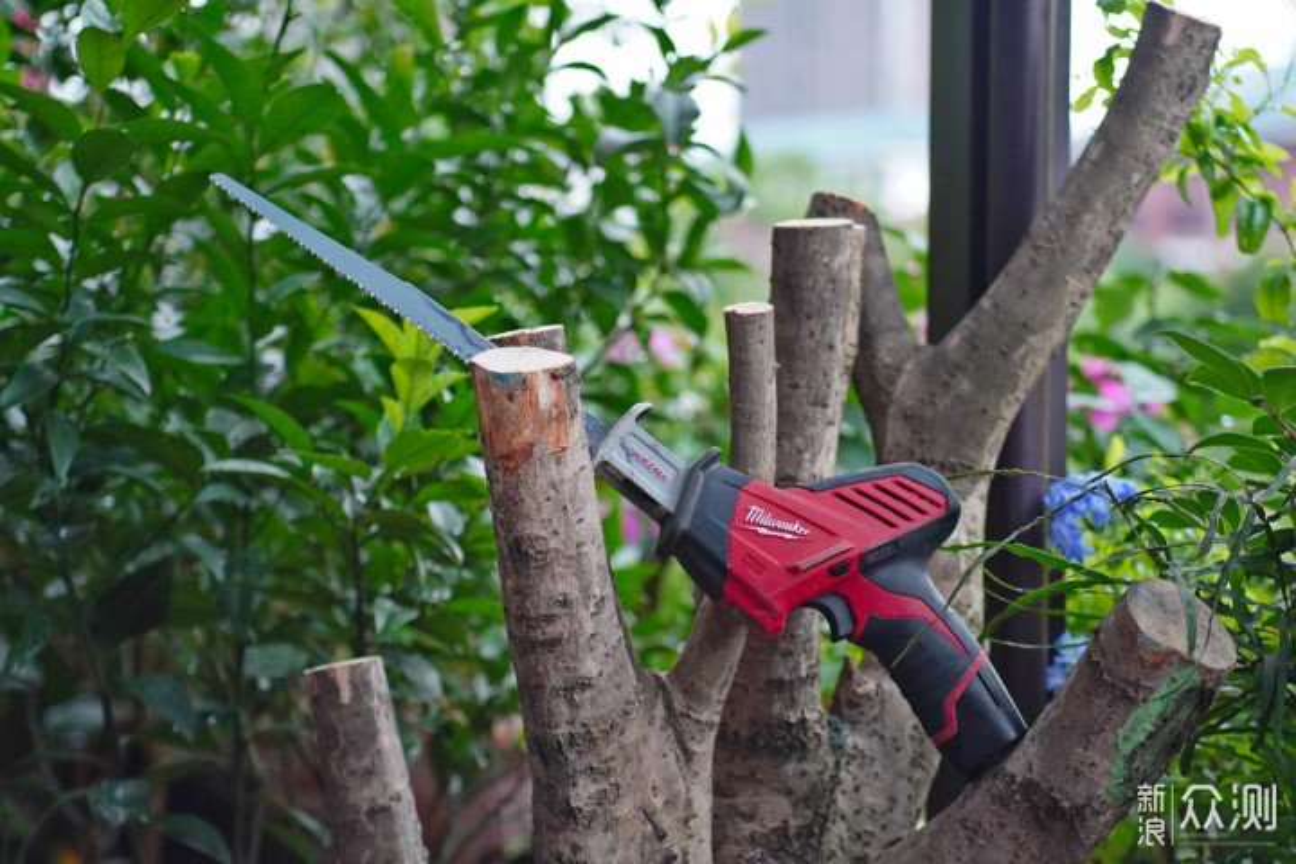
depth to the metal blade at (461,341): 33.6 inches
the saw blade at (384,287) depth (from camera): 34.2 inches
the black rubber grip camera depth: 34.1 inches
